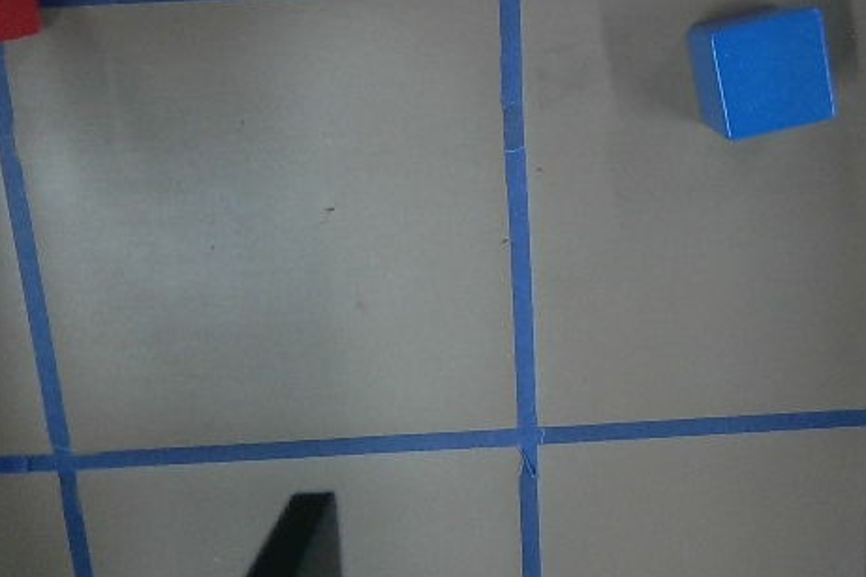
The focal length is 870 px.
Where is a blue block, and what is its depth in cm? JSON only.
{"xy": [761, 64], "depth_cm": 37.9}
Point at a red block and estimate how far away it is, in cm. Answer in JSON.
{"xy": [10, 17], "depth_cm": 38.1}
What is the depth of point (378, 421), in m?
0.463
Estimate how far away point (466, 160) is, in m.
0.434
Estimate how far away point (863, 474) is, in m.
0.479
